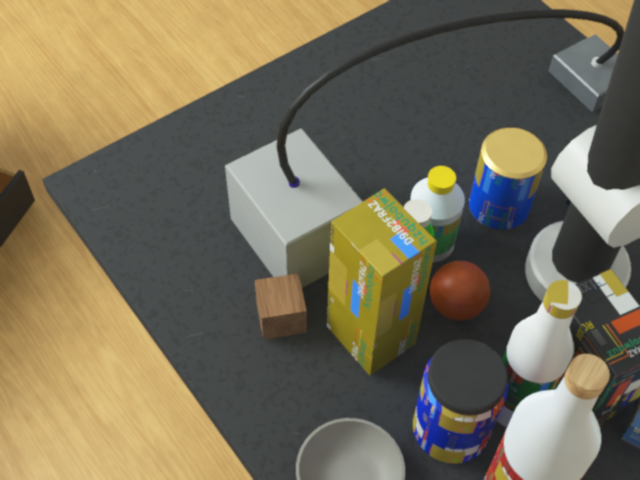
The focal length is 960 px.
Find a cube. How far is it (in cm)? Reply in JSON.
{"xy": [280, 306], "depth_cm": 103.8}
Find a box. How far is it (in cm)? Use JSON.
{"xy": [377, 279], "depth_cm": 88.8}
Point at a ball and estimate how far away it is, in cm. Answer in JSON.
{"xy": [459, 290], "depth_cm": 103.7}
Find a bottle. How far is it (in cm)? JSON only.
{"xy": [540, 347], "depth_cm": 88.4}
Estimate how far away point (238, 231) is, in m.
1.151
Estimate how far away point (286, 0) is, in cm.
247.9
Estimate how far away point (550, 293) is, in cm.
83.9
